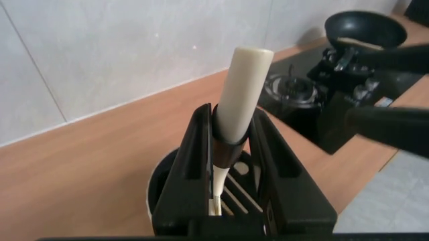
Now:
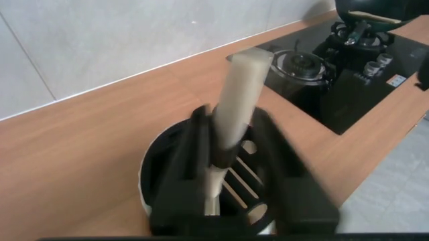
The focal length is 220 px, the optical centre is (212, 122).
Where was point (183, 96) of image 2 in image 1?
[185, 117]
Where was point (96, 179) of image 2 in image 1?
[104, 197]
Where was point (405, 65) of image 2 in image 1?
[392, 88]
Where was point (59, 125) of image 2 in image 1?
[70, 145]
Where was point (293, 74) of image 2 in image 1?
[287, 97]
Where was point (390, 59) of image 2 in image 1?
[377, 83]
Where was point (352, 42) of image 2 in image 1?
[341, 68]
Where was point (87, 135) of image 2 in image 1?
[96, 155]
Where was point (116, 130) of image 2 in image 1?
[123, 151]
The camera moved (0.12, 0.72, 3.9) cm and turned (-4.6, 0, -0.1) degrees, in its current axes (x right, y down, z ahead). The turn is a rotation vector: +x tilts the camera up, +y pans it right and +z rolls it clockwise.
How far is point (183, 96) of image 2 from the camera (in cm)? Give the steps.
Same point in image 1: (185, 117)
Lens distortion: small
Corrected for the turn = (185, 117) rotated by (4.6, 0, 0.1) degrees = (185, 99)
Parallax in y = 99 - 96 = 3 px, too small to triangulate
Depth: about 59.1 cm
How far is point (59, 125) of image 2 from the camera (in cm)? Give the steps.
Same point in image 1: (70, 145)
Lens distortion: small
Corrected for the turn = (70, 145) rotated by (4.6, 0, 0.1) degrees = (71, 127)
Parallax in x = 71 - 59 = 12 px
Pixels from centre = 71 - 212 = -141 px
Depth = (focal length * move right - pixels from centre * move ahead) / parallax = (220 * 0.12 - (-141) * 3.9) / 12 = (26.4 - (-549.9)) / 12 = 576.3 / 12 = 48.0 cm
